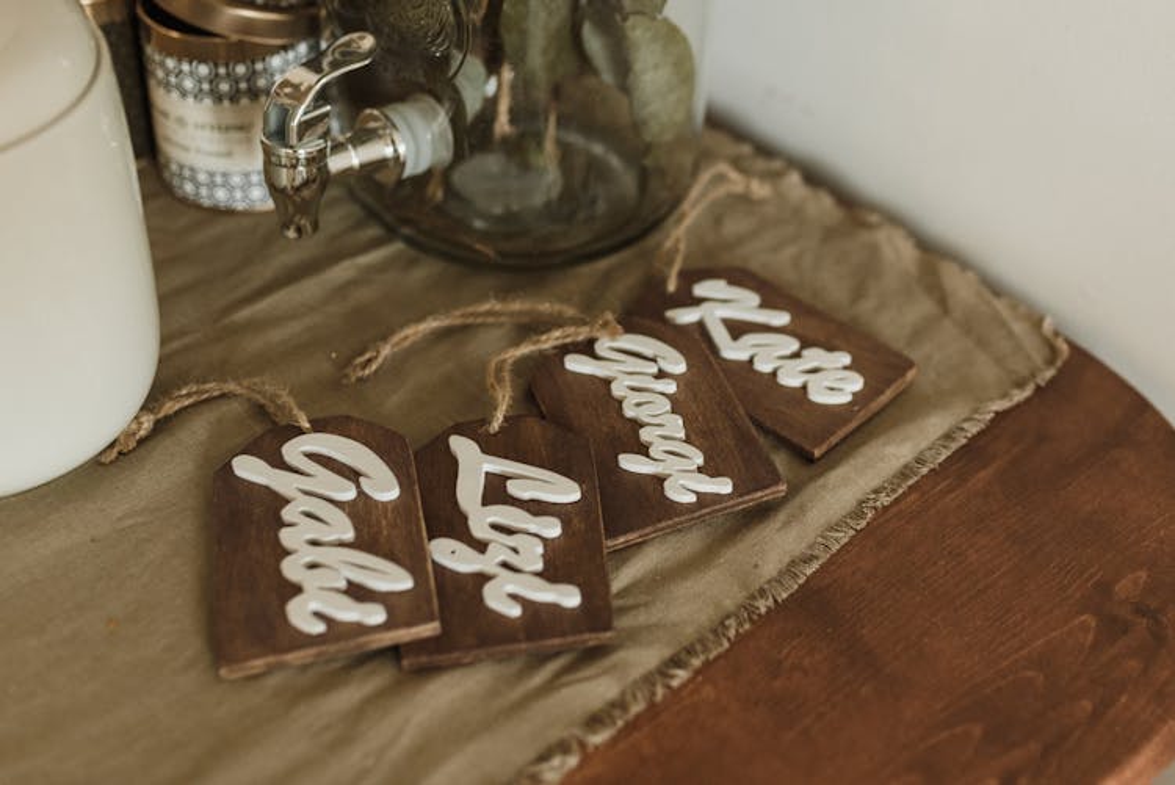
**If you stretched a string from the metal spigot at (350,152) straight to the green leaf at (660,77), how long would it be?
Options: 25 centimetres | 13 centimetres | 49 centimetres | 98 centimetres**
13 centimetres

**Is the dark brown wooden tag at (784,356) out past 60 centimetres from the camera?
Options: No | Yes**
Yes

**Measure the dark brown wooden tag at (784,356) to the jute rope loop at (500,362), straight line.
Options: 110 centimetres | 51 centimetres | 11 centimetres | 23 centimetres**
11 centimetres

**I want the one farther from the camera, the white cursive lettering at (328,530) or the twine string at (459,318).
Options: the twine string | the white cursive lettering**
the twine string

